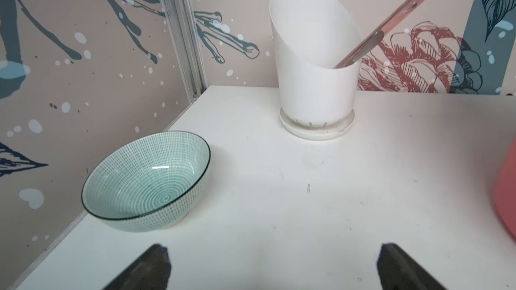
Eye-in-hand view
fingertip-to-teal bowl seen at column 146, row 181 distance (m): 0.22
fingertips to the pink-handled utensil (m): 0.25
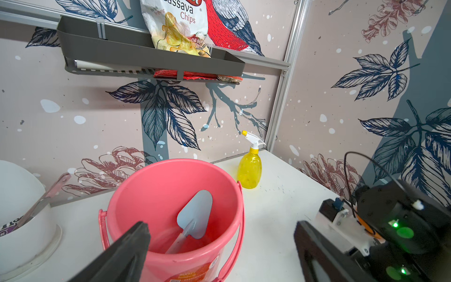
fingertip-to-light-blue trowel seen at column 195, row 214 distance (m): 0.29
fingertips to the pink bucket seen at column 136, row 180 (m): 0.25
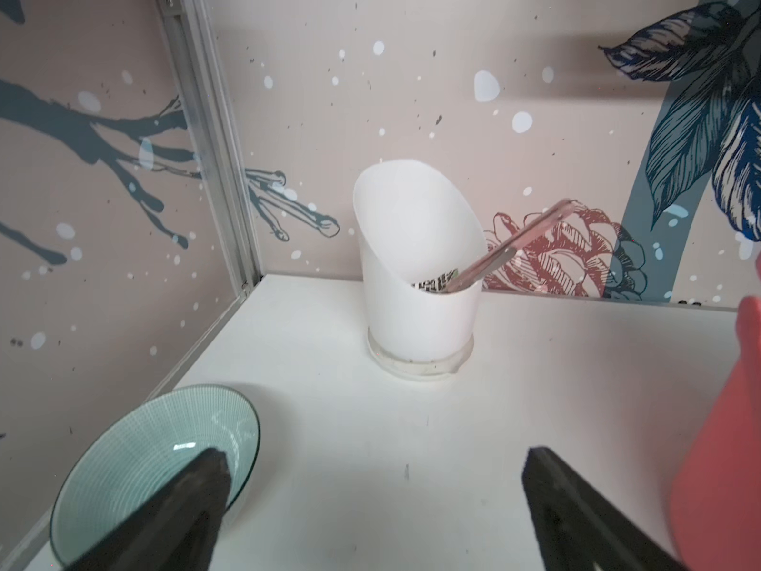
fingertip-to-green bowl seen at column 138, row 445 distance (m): 0.23
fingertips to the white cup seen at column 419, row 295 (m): 0.17
